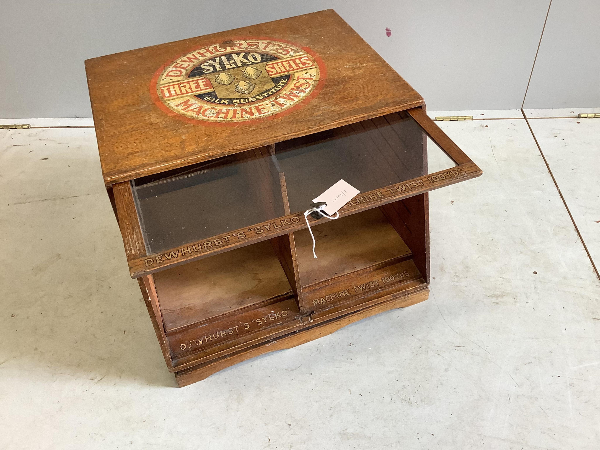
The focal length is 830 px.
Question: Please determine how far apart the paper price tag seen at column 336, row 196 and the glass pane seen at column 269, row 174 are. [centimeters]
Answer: 10.4

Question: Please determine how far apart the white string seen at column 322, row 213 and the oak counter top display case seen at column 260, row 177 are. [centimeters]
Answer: 11.6

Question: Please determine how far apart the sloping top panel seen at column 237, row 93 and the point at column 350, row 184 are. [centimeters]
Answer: 22.0

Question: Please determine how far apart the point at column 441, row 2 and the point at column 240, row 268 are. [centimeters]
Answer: 59.8

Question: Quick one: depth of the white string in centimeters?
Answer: 98.8

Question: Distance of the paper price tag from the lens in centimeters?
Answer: 100.4

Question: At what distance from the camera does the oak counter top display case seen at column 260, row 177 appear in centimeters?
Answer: 106.1

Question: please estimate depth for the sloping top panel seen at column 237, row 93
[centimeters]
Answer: 113.2

